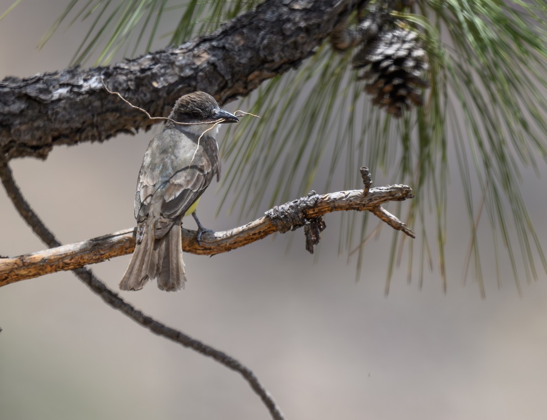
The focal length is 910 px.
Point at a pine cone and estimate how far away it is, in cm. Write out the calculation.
Pixel: (394, 70)
Opposite edges: (388, 29), (399, 116)
Span in pixels = sqrt((399 - 388)^2 + (116 - 29)^2) = 88 px
True span ≈ 8.8 cm
Distance from the camera = focal length * true span / span in pixels = 910 * 8.8 / 88 = 91.0 cm
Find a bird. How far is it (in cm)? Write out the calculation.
Pixel: (174, 190)
Opposite edges: (139, 289), (203, 92)
Span in pixels = sqrt((203 - 139)^2 + (289 - 92)^2) = 207 px
True span ≈ 19.2 cm
Distance from the camera = focal length * true span / span in pixels = 910 * 19.2 / 207 = 84.4 cm
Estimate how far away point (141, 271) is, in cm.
77.5
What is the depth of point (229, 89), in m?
0.91
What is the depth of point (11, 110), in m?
0.85
